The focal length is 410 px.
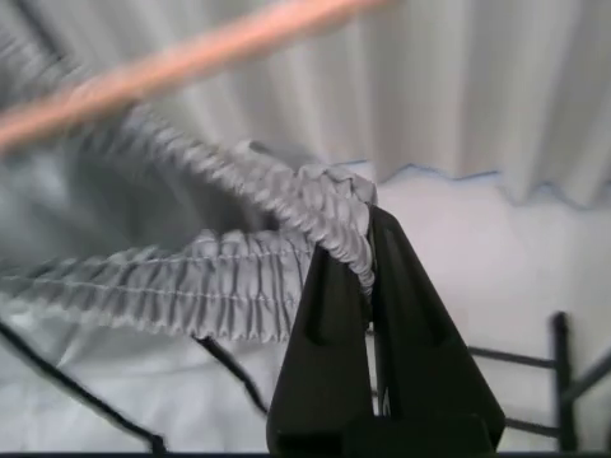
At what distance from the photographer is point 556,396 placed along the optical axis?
2.789ft

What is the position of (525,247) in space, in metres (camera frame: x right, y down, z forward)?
(0.599, 0.050, 1.094)

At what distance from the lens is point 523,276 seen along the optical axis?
1.044 m

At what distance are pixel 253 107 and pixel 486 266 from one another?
83.8 centimetres

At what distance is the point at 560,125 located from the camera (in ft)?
3.172

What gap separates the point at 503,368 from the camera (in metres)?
0.919

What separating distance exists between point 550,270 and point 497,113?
0.435 metres

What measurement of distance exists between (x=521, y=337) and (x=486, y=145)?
53.8 cm

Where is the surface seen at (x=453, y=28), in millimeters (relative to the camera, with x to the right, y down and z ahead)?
(337, -457, 915)

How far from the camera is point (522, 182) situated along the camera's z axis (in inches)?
43.64

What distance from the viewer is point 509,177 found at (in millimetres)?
1164

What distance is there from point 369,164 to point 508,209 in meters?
0.458

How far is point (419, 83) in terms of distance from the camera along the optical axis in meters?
1.083

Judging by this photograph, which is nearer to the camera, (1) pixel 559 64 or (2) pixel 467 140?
(1) pixel 559 64

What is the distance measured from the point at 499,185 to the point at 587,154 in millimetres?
260

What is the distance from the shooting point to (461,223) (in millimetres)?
1178

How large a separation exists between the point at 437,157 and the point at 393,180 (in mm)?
153

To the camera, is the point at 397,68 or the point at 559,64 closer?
the point at 559,64

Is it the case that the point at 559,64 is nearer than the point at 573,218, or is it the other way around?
the point at 559,64

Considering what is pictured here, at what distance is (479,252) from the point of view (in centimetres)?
111.0

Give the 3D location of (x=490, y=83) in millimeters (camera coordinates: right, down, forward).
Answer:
(458, -362, 994)
